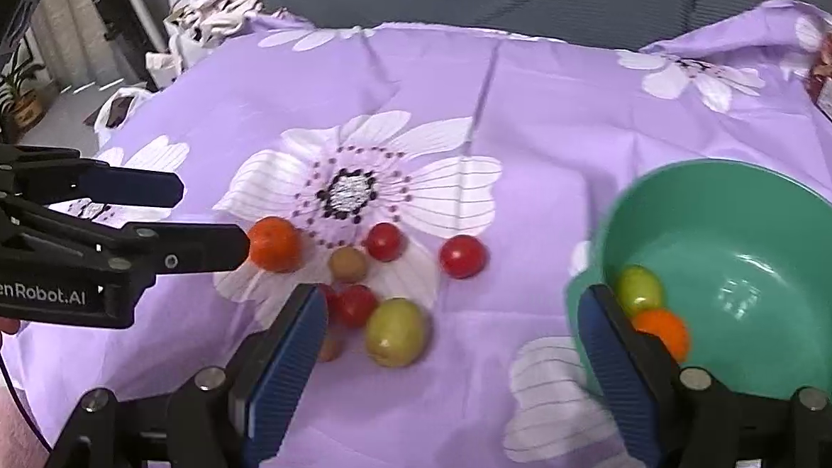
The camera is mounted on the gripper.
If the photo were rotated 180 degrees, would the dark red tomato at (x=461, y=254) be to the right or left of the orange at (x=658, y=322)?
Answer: right
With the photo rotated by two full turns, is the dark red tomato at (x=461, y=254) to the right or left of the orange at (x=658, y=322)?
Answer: left
